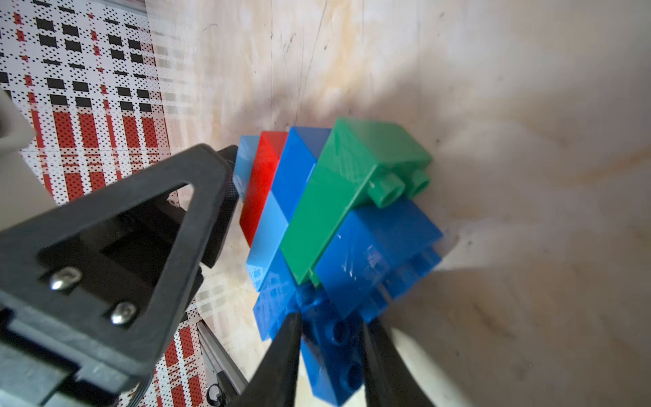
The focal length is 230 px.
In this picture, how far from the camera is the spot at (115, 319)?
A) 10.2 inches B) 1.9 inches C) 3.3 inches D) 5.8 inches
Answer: C
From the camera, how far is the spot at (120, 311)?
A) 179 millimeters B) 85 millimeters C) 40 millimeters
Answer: B
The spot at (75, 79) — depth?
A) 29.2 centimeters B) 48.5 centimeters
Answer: B
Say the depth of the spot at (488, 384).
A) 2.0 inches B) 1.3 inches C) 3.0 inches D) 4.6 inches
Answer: C
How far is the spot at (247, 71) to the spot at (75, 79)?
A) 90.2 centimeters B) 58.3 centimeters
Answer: B
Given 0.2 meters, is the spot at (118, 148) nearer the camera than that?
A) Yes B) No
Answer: B
